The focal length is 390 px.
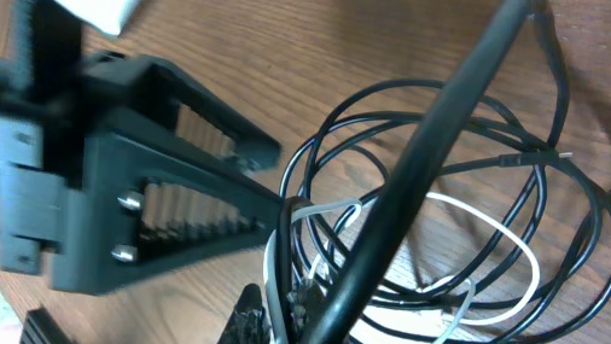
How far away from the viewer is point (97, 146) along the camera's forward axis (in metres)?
0.11

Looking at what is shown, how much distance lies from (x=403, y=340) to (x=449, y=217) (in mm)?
99

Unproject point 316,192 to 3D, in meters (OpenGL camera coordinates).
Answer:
(0.009, -0.018, -0.344)

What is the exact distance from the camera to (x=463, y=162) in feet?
0.94

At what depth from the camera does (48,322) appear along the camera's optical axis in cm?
55.9

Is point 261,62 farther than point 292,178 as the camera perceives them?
Yes

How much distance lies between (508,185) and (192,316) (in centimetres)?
33.0

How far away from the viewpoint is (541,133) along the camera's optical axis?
10.40 inches

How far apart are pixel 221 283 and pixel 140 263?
27.3 cm

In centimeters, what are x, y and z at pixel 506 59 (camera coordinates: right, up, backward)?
(13.6, 7.6, -27.7)

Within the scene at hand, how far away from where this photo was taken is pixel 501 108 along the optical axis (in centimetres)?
26.7

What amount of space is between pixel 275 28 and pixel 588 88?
25.3 cm

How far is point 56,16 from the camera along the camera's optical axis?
131 mm

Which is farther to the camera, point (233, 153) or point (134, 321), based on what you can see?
point (134, 321)

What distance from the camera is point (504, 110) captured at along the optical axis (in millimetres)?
266

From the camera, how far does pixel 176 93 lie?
191 mm

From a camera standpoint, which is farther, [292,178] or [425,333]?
[292,178]

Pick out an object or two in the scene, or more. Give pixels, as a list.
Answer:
- cables [460, 229]
